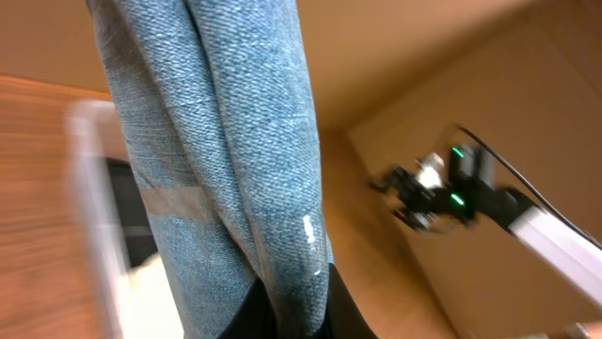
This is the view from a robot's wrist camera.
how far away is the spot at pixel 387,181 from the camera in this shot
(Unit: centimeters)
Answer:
60.4 cm.
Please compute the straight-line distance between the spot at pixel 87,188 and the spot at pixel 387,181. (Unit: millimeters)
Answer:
488 mm.
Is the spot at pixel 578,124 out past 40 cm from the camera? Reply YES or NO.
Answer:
YES.
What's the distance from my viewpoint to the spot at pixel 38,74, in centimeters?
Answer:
43.3 cm.
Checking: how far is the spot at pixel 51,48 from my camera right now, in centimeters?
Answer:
40.6 cm.
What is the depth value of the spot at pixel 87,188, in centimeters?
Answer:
29.5 cm.
